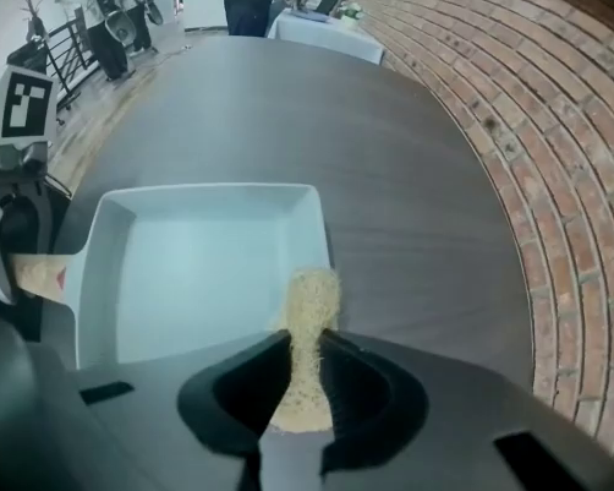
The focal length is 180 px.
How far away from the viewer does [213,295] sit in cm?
13.9

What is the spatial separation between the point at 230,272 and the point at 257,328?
0.05m

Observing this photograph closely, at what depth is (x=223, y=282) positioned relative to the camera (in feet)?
0.47

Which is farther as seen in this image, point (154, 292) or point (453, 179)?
point (453, 179)

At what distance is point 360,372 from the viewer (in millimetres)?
67

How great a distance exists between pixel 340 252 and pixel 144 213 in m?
0.20

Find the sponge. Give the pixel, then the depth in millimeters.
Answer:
[308, 317], 107 millimeters

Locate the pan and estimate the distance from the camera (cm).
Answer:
(190,268), 14.1 cm

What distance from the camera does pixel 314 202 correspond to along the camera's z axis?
0.502 feet

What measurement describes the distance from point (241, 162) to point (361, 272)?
17.8cm

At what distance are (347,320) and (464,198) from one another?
1.034 feet

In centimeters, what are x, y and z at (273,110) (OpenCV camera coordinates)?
(-5.0, -20.0, 23.6)

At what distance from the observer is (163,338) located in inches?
4.59

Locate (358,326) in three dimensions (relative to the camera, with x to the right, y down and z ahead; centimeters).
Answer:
(4.9, 7.5, 16.2)

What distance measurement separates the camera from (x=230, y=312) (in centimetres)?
13.7

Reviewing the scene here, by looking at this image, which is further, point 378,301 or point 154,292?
point 378,301

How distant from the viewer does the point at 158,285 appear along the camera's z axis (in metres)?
0.13

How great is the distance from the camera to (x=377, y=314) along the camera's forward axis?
6.69 inches

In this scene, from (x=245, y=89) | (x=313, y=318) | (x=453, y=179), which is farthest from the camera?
(x=453, y=179)
